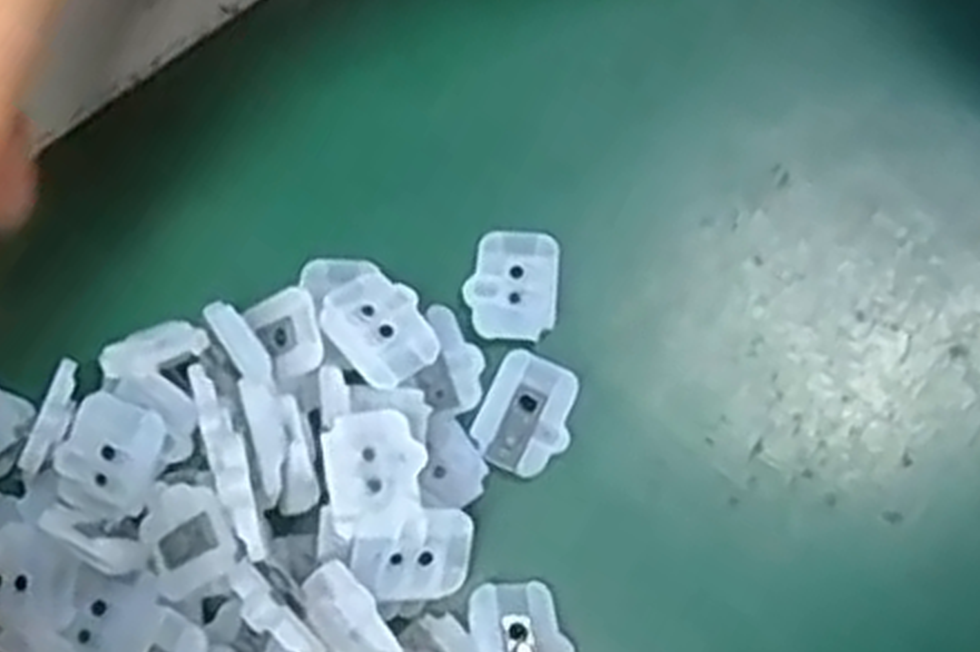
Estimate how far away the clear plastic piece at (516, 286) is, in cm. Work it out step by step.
Edge pixels: (513, 231), (513, 341)
Physical size ≈ 2.1 cm
Size in the image = 341 − 231 = 110 px
Focal length ≈ 1270 px
Depth = focal length × physical size / size in the image = 1270 × 2.1 / 110 = 24.2 cm
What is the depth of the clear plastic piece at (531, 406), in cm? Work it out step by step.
Edge pixels: (553, 362), (502, 470)
Physical size ≈ 2.2 cm
Size in the image = √((553 − 502)² + (470 − 362)²) = 119 px
Depth = focal length × physical size / size in the image = 1270 × 2.2 / 119 = 23.5 cm
